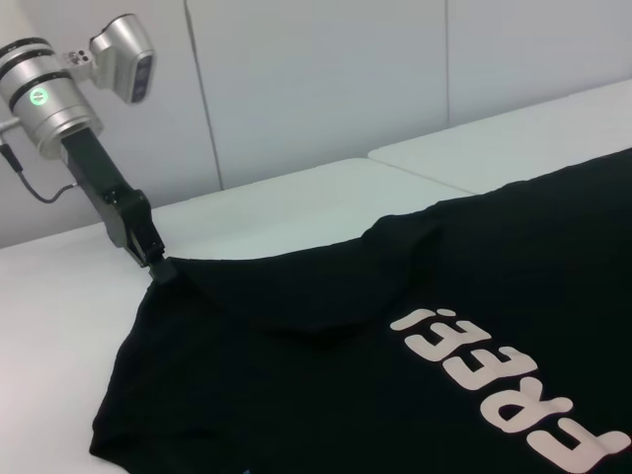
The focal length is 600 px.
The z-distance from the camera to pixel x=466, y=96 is 98 cm.
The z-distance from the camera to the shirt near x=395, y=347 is 41 cm.
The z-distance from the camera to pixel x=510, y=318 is 43 cm.
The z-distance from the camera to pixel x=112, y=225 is 51 cm.
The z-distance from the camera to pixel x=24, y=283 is 60 cm.
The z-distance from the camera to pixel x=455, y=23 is 92 cm.
